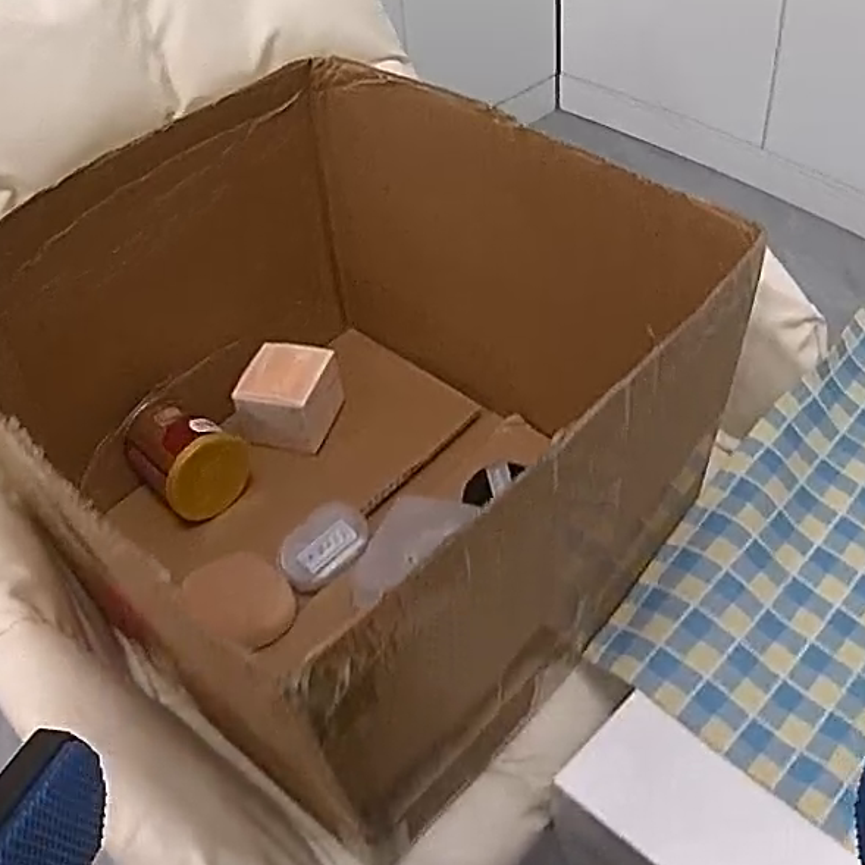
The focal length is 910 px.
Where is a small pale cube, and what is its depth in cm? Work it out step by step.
Location: (287, 397)
Opposite edges: (279, 449), (296, 345)
Size in the image = √((296 − 279)² + (449 − 345)²) = 105 px
Actual size ≈ 6.6 cm
Depth = focal length × actual size / size in the image = 910 × 6.6 / 105 = 57.2 cm
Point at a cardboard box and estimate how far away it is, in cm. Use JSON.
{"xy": [514, 297], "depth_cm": 50.4}
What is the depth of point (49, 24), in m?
0.496
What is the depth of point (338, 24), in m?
0.589
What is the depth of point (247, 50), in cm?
57.5
